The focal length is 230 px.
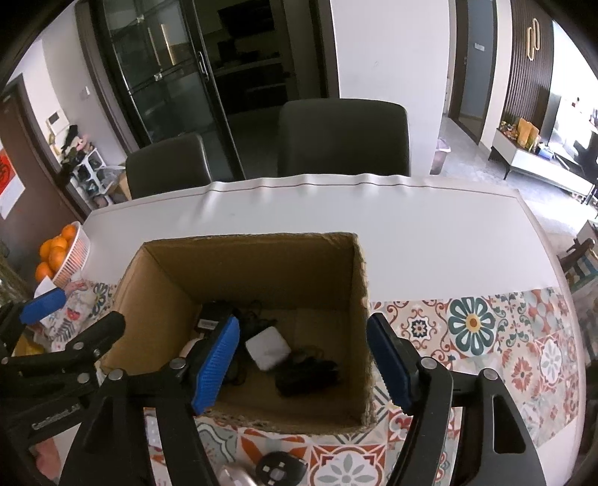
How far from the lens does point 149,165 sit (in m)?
0.556

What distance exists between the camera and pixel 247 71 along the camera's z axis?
2.203m

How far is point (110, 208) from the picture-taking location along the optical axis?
584mm

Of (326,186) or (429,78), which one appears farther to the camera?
(429,78)

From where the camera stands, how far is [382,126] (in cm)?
52.3

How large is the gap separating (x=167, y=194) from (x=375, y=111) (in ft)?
2.000

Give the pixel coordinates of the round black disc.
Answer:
(281,467)

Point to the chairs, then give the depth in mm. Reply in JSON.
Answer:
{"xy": [344, 138], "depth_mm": 563}

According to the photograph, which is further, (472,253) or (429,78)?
(429,78)

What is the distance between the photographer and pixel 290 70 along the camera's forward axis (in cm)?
106.3

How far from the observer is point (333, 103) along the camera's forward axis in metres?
0.521

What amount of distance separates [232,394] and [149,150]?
69.1cm

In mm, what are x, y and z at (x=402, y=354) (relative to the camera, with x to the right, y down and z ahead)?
(40, 38, 79)

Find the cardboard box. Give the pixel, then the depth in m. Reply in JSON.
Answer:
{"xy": [262, 269], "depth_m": 0.228}

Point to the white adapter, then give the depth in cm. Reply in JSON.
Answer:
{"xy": [268, 348], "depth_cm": 25.1}

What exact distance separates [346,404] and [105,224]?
79.9 cm

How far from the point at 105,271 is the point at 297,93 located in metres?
1.401

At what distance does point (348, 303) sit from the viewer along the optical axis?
0.894ft

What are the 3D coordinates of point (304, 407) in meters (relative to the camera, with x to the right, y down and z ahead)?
(0.002, 0.174, 0.228)

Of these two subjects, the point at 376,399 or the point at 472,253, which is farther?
the point at 472,253

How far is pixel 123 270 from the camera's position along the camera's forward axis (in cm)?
40.4
